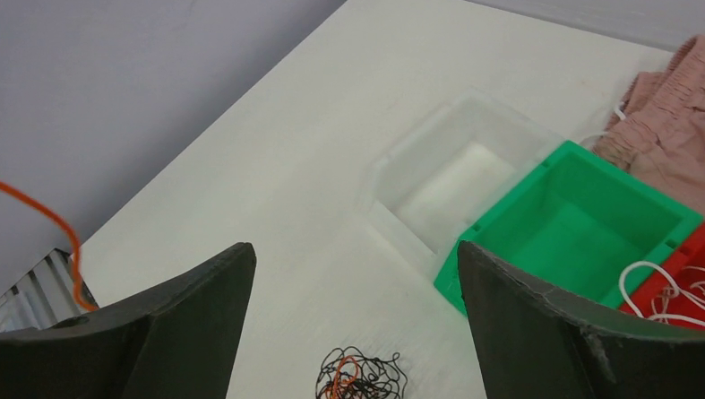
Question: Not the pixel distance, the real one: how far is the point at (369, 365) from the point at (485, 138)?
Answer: 29.1 cm

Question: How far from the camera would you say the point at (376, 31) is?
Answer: 64.4 cm

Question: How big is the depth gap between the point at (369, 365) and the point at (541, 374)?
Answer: 29.8 cm

